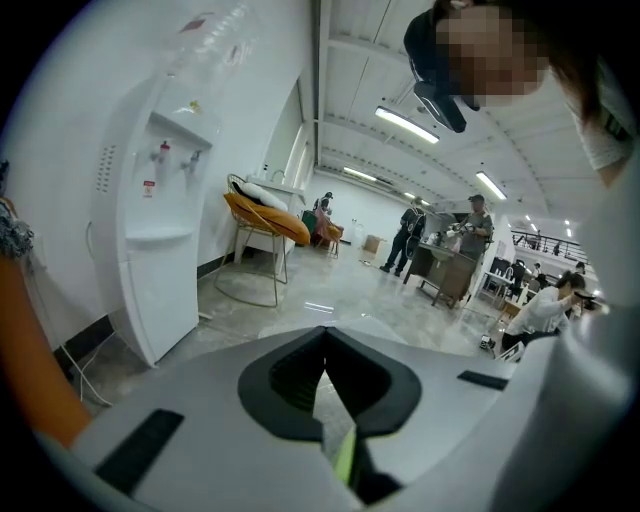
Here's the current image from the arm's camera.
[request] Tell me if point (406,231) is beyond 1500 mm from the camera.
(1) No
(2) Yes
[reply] (2) Yes
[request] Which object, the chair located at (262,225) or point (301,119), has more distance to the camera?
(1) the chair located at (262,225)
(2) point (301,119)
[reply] (2) point (301,119)
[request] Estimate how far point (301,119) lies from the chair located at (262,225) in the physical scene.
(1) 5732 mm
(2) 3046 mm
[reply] (2) 3046 mm
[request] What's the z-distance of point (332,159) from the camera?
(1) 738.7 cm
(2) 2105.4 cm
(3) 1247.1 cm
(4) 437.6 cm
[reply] (4) 437.6 cm
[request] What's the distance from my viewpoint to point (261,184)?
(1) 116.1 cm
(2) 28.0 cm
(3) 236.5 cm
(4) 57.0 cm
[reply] (1) 116.1 cm
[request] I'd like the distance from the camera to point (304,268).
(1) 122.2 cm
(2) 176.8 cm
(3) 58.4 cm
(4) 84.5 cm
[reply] (2) 176.8 cm
